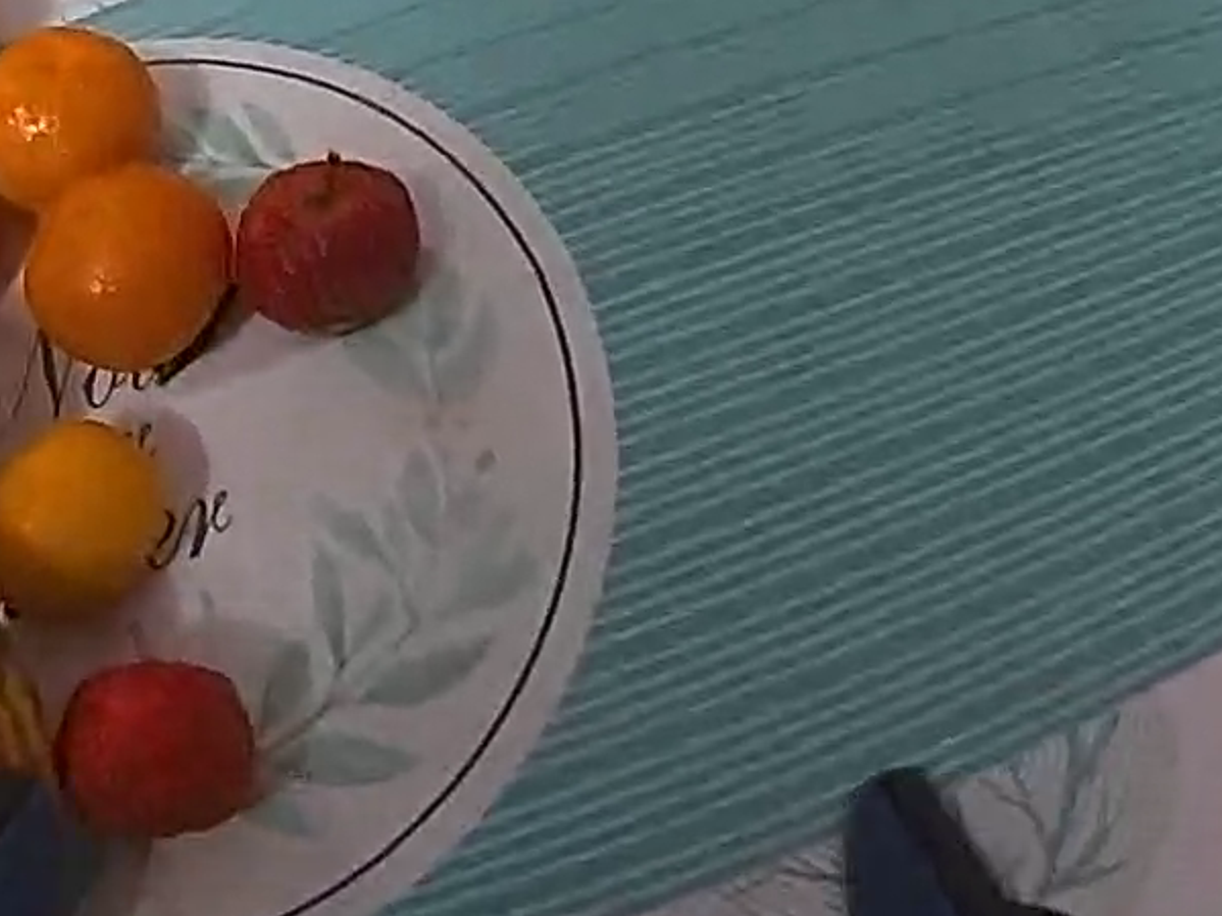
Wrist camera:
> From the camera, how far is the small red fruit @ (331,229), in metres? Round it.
0.22 metres
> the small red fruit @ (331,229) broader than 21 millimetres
yes
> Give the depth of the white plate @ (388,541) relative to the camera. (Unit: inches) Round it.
9 inches
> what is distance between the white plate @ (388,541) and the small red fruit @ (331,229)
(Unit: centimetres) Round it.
6 centimetres
